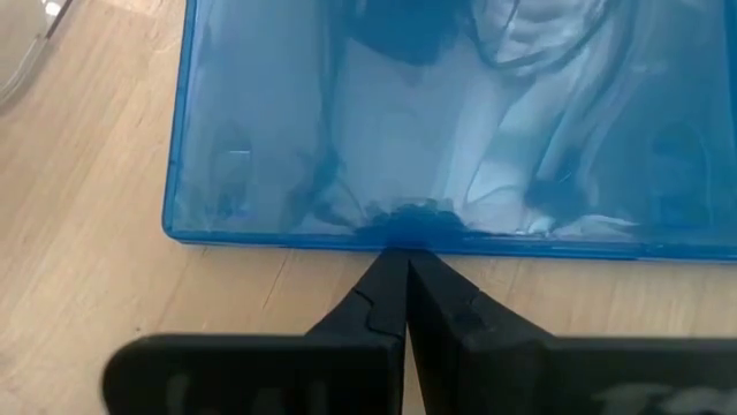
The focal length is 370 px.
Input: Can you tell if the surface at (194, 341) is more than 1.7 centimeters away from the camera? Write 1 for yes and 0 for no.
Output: 1
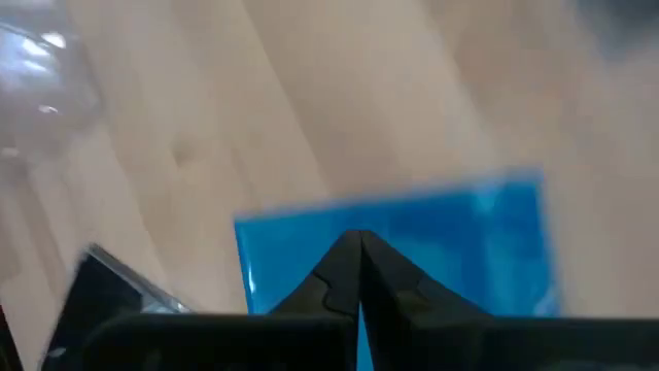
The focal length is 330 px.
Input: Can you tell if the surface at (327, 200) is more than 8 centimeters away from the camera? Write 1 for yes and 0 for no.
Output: 1
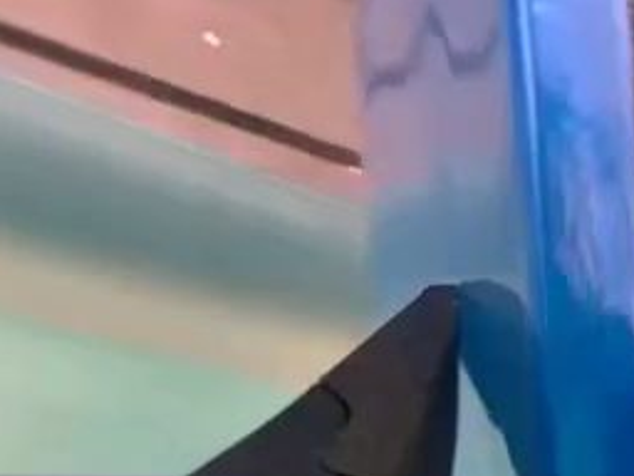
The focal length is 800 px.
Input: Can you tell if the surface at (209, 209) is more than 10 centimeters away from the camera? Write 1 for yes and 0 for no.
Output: 1
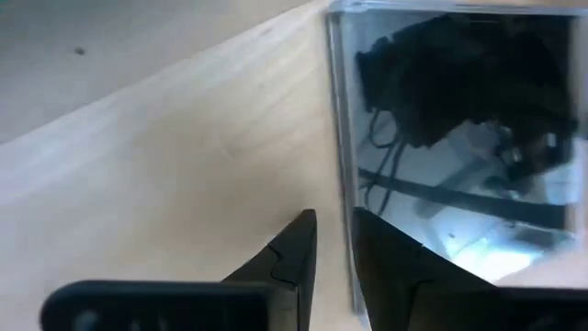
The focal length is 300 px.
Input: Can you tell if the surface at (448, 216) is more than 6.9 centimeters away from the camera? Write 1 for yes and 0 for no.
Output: 1
